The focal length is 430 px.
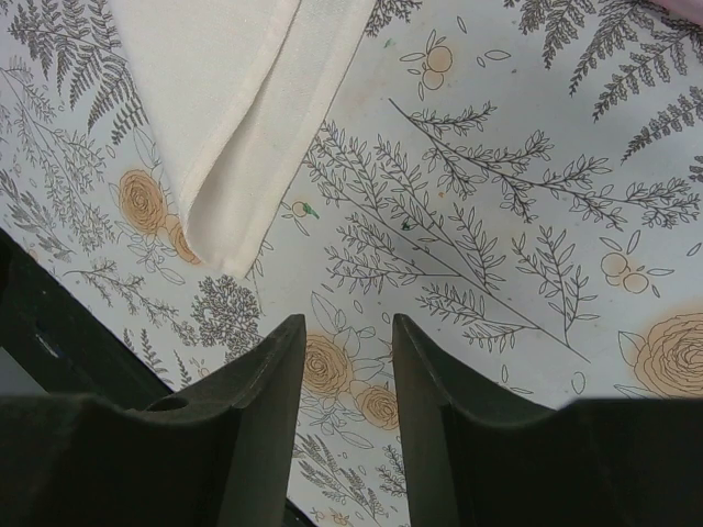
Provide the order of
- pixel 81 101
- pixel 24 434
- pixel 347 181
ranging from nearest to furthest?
pixel 24 434 < pixel 347 181 < pixel 81 101

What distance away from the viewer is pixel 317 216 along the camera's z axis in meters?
0.214

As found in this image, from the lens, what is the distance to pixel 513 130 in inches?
6.55

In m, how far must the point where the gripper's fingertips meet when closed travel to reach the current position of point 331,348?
0.091

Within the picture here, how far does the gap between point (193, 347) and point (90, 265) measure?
0.100 meters

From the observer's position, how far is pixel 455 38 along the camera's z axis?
0.165m

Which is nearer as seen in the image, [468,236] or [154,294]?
[468,236]

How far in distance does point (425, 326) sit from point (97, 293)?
24.3 centimetres

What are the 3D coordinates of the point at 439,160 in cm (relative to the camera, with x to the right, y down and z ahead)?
(3.7, -4.5, 18.2)

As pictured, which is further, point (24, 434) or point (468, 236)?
point (468, 236)

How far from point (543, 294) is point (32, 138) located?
33.1 centimetres

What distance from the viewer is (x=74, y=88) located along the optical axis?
25.8cm

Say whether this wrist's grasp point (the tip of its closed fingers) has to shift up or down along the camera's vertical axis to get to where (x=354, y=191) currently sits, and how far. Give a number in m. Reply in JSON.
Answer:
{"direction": "up", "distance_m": 0.055}

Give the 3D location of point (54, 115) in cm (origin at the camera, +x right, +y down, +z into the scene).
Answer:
(-19.1, -9.8, 27.3)

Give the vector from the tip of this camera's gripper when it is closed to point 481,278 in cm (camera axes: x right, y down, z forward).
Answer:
(5.8, -1.5, 4.0)

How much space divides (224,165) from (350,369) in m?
0.129

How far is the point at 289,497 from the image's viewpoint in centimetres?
28.9

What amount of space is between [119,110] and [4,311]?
0.251 meters

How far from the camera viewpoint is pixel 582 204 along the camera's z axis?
0.164 meters

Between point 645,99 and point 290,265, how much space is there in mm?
167

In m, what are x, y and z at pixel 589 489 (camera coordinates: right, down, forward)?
(0.018, 0.017, 0.033)

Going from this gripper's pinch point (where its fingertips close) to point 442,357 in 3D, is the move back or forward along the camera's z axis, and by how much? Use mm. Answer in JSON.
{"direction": "back", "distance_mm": 47}

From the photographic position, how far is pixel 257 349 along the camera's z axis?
108 millimetres

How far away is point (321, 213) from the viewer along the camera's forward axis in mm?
213

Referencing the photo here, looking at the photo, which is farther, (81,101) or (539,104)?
(81,101)

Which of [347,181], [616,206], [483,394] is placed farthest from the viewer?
[347,181]

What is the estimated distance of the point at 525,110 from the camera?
0.163 metres
